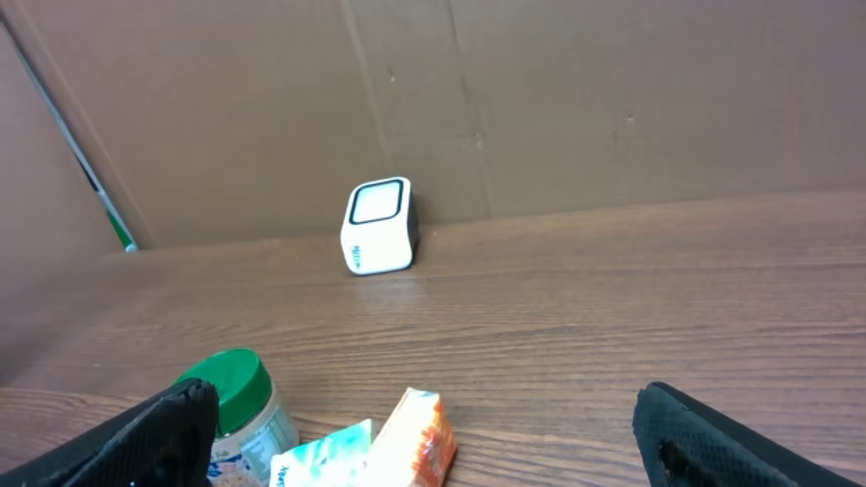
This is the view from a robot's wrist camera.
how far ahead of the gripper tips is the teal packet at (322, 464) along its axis Looking down the gripper's axis, the fingertips are behind the teal packet at (322, 464) by 123 millimeters.
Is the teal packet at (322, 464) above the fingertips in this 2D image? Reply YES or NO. NO.
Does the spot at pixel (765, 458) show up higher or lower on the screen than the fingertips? The spot at pixel (765, 458) is lower in the frame.
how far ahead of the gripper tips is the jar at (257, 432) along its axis Looking down the gripper's axis, the fingertips are behind the jar at (257, 432) by 133 millimeters.
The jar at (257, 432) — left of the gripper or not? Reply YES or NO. YES
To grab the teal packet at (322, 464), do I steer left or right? To line up with the teal packet at (322, 464), the gripper must shift left.
